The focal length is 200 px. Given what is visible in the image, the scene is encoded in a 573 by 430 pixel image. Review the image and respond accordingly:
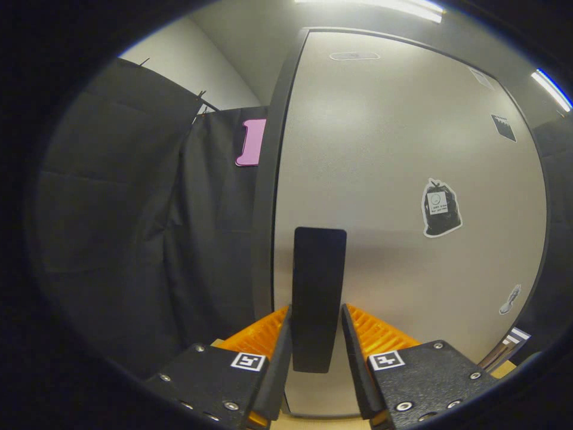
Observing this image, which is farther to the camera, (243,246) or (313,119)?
(243,246)

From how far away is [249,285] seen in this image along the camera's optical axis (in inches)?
30.62

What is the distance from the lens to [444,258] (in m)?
0.12

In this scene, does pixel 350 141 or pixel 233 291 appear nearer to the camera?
pixel 350 141

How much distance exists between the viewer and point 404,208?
13.0 centimetres

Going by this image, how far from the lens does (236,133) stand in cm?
97.1

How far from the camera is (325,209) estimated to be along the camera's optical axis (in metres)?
0.14

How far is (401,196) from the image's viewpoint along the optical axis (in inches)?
5.19

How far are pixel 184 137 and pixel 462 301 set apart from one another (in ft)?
4.08

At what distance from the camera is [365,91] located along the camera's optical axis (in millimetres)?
141

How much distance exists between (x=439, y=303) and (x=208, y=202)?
899 millimetres

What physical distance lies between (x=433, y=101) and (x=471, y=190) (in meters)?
0.12

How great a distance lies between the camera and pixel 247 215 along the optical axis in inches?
33.65

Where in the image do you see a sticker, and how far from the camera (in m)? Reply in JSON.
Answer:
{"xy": [441, 208], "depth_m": 0.122}

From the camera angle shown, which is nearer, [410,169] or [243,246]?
[410,169]

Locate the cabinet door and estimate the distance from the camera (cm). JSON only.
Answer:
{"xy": [401, 197], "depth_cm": 13.2}

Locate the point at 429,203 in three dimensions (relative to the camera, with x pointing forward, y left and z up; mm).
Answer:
(125, -112, 12)

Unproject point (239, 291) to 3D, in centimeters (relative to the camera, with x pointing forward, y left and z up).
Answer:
(77.0, 21.4, -36.7)

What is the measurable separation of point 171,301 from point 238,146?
92.4cm
